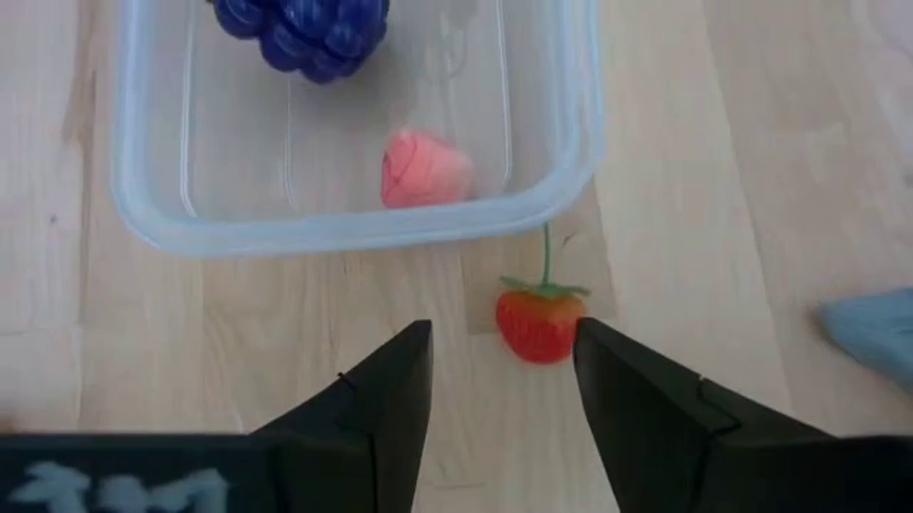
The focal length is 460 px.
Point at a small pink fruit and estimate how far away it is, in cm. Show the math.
Pixel: (425, 168)
Opposite edges: (383, 168), (471, 168)
Apparent size = 471 - 383 = 88 px
True size ≈ 2.6 cm
Depth = focal length * true size / apparent size = 460 * 2.6 / 88 = 13.6 cm
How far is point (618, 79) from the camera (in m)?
0.157
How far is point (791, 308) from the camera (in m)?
0.137
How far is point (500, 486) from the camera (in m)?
0.138
